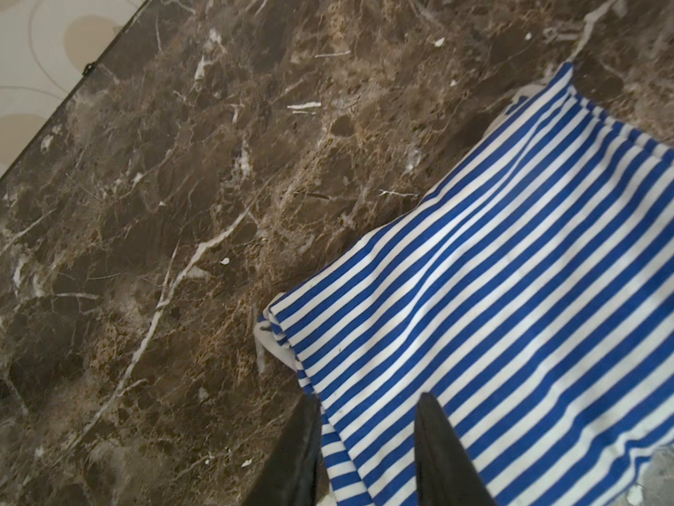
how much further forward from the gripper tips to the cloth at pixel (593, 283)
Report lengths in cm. Along the gripper's pointing direction, the cloth lies ahead of the fingertips by 6.4 cm.
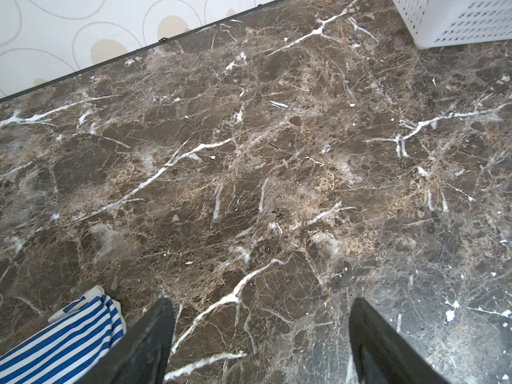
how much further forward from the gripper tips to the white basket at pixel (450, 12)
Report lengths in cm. Along the gripper's pointing direction, the white basket lies ahead of the fingertips by 30.2 cm.
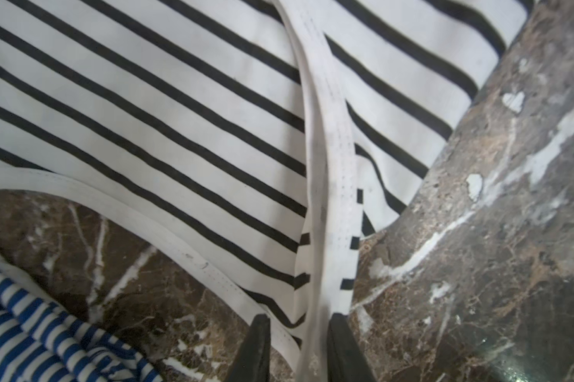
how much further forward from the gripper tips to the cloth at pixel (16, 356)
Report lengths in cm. Along the gripper's pointing direction, the cloth at pixel (16, 356) lies ahead of the fingertips by 2.0 cm.
